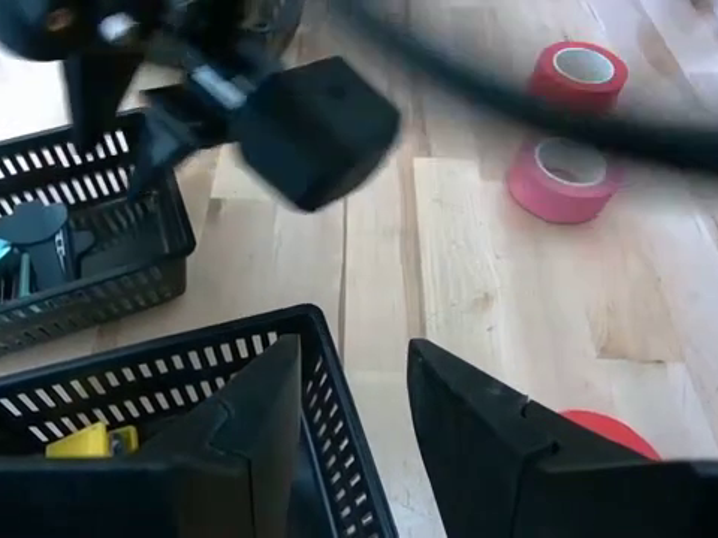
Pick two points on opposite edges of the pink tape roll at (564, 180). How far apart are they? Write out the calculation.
Real size ≈ 5.8 cm
Edges: (514, 160), (606, 201)
Size in the image = √((606 − 514)² + (201 − 160)²) = 101 px
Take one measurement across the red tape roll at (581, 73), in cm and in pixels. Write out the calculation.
Real size ≈ 6.0 cm
Edges: (537, 61), (621, 88)
Size in the image = √((621 − 537)² + (88 − 61)²) = 88 px
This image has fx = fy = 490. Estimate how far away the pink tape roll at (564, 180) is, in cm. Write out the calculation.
Distance from the camera = focal length × real size ÷ size in the image = 490 × 5.8 ÷ 101 = 28.1 cm
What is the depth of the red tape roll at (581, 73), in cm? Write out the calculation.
Distance from the camera = focal length × real size ÷ size in the image = 490 × 6.0 ÷ 88 = 33.4 cm
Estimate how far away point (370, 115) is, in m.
0.16
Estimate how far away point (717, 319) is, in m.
0.26
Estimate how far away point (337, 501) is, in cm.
20.3
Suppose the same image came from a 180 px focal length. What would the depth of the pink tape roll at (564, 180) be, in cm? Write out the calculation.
Distance from the camera = focal length × real size ÷ size in the image = 180 × 5.8 ÷ 101 = 10.3 cm
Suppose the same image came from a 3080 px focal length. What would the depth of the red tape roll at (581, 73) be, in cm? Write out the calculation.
Distance from the camera = focal length × real size ÷ size in the image = 3080 × 6.0 ÷ 88 = 210.0 cm
